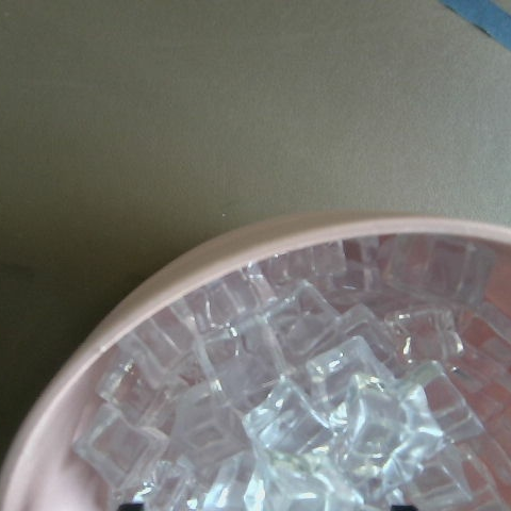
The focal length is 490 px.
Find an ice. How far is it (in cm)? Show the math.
Location: (124, 451)
Edge pixels: (91, 426), (151, 470)
Span in pixels = √((151 - 91)² + (470 - 426)²) = 74 px
Actual span ≈ 2.7 cm
Depth = focal length × actual span / span in pixels = 490 × 2.7 / 74 = 17.9 cm
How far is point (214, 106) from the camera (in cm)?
18.8
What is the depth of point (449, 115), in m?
0.198
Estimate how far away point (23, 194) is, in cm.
19.1
